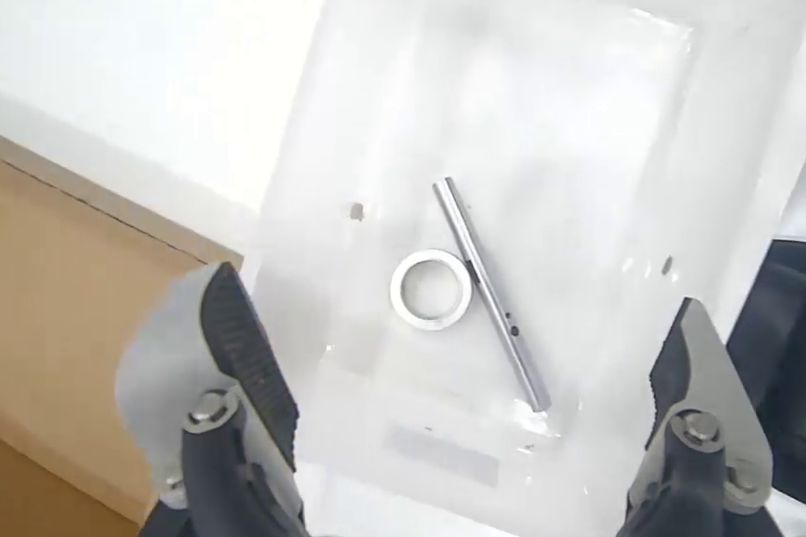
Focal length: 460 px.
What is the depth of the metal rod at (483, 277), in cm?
28.5
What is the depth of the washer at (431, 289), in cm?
29.2
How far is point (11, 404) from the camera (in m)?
0.33
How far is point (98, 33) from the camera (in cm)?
31.2
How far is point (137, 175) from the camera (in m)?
0.31
